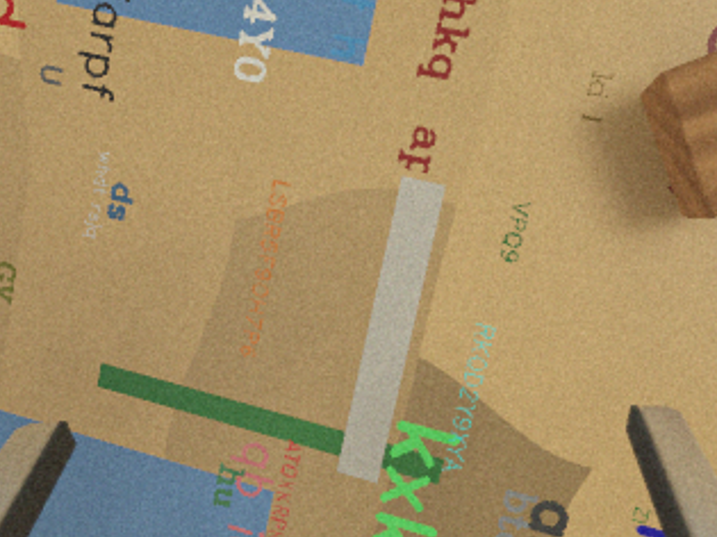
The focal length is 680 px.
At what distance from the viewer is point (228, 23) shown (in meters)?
0.18

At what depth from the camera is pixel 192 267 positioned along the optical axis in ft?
0.61

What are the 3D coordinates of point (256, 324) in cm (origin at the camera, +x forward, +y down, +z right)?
(18.4, 1.5, -2.7)

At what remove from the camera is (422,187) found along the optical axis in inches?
6.70

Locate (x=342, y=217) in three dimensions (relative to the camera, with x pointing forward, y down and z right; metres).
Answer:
(0.176, -0.013, -0.004)

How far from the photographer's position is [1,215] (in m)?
0.20

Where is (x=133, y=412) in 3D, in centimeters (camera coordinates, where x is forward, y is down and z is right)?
(19.5, 4.0, -6.2)

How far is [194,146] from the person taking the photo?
0.18 meters

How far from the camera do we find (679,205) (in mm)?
154

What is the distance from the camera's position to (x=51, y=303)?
0.20 metres

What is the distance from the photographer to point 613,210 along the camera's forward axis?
159 mm

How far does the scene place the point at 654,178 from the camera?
156 mm
